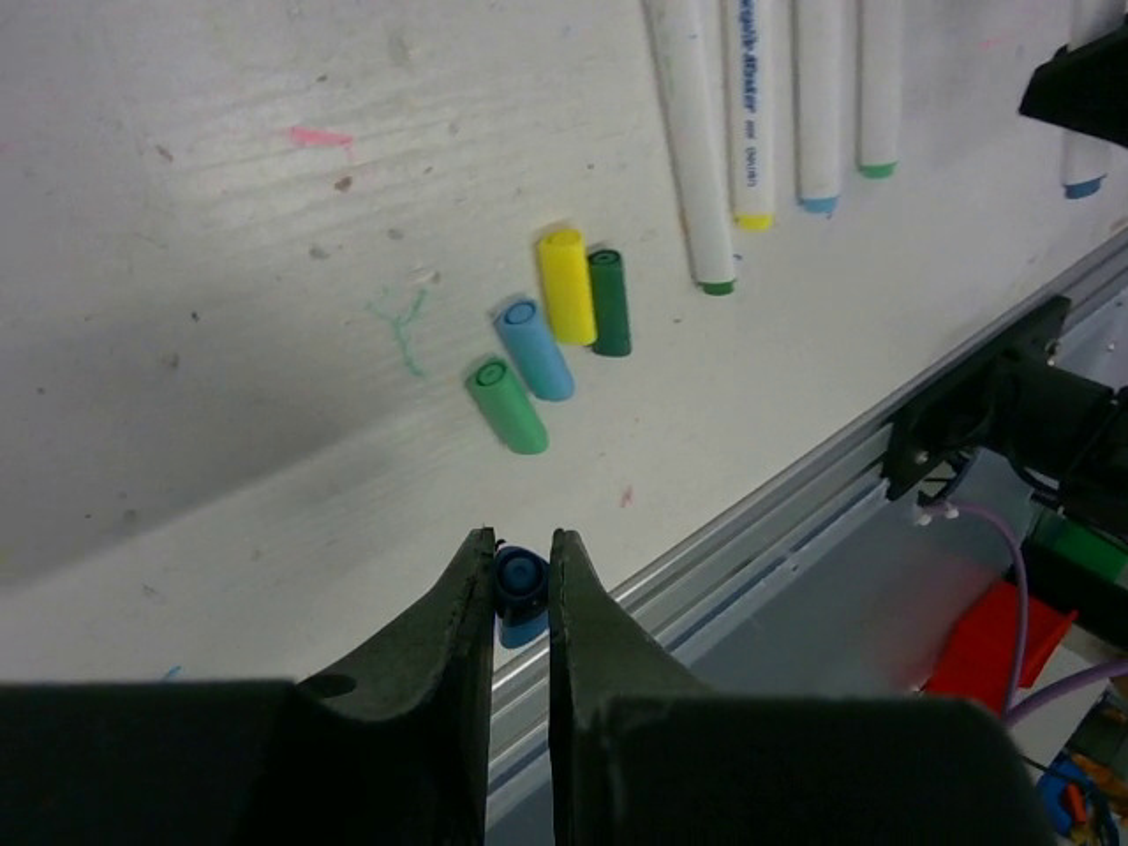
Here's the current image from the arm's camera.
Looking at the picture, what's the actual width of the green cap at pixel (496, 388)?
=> ~1.3 centimetres
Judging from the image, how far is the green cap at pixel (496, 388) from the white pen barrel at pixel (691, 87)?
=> ~9.5 centimetres
